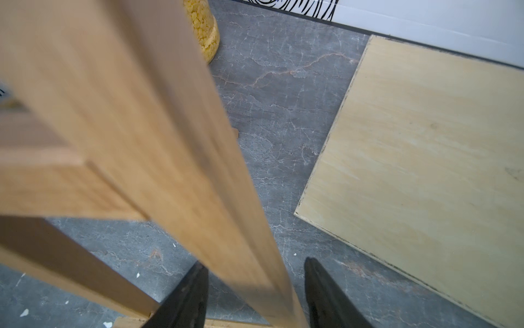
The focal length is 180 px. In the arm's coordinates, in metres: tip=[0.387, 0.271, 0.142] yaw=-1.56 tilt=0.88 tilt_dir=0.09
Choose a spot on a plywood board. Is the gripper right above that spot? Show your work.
Plywood board: pixel (415, 186)
Spot straight below the gripper: (268, 257)
Gap right in the picture ≈ 0.174 m
Gap up in the picture ≈ 0.073 m
Picture right, in the arm's axes = (cos(yaw), sin(yaw)) = (cos(-1.56), sin(-1.56)) = (0.011, -1.000)
Picture up, in the arm's axes = (-sin(yaw), cos(yaw)) = (1.000, 0.011)
Move = gap right · picture right + gap up · picture up = 0.174 · (0.011, -1.000) + 0.073 · (1.000, 0.011) = (0.075, -0.173) m
New position = tip + move = (0.387, 0.271) + (0.075, -0.173) = (0.462, 0.098) m
Distance to move = √(0.075² + (-0.173)²) = 0.189 m
Lined up (within 0.02 m)? 0.189 ≥ 0.02, so no
